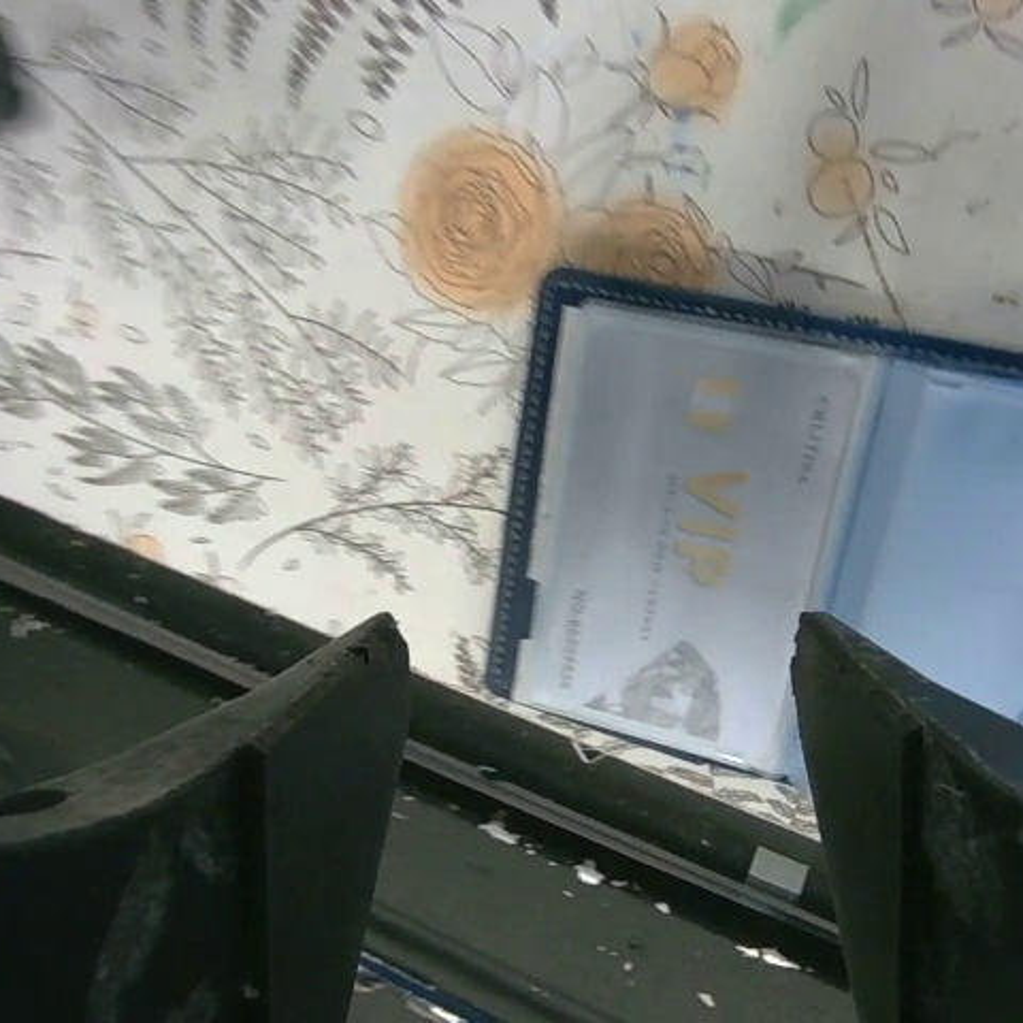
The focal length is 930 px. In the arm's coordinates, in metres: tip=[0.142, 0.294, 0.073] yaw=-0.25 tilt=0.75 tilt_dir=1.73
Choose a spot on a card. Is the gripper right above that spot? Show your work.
Card: pixel (685, 533)
Spot straight below the gripper: (689, 559)
Error right in the picture ≈ -0.001 m
Error up in the picture ≈ 0.006 m
Picture right, in the arm's axes = (cos(yaw), sin(yaw)) = (cos(-0.25), sin(-0.25)) = (0.969, -0.247)
Picture up, in the arm's axes = (-sin(yaw), cos(yaw)) = (0.247, 0.969)
Move = error right × picture right + error up × picture up = -0.001 × (0.969, -0.247) + 0.006 × (0.247, 0.969) = (0.001, 0.006) m
Goal = tip + move = (0.142, 0.294) + (0.001, 0.006) = (0.143, 0.300) m
Distance to move = √(0.001² + 0.006²) = 0.006 m
Lined up (within 0.02 m)? 0.006 < 0.02, so yes
